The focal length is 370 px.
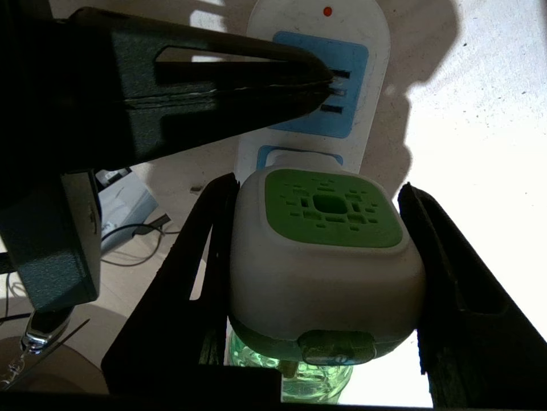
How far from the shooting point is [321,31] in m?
0.15

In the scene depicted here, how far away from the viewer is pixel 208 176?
0.613ft

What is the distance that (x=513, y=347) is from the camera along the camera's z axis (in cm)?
6.4

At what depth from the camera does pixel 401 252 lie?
0.08 m

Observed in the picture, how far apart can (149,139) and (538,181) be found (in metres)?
0.19

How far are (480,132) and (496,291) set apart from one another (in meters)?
0.13

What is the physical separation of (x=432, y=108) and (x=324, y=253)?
0.13 meters

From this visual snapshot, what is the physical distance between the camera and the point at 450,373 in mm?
73

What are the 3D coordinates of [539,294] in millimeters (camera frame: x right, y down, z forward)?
(166, 56, 220)

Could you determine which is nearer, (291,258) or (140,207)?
(291,258)

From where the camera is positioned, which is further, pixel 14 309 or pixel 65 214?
pixel 14 309

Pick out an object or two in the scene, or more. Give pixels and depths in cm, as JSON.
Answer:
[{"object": "power strip", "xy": [352, 93], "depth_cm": 16.5}]

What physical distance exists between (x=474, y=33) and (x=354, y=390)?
0.766 feet

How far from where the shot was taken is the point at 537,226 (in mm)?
199

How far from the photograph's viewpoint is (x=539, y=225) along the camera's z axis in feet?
0.65

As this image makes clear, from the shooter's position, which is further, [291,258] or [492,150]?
[492,150]

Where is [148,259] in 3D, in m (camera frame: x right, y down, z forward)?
(-0.416, 0.180, 1.246)

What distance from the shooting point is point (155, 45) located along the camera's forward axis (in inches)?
4.04
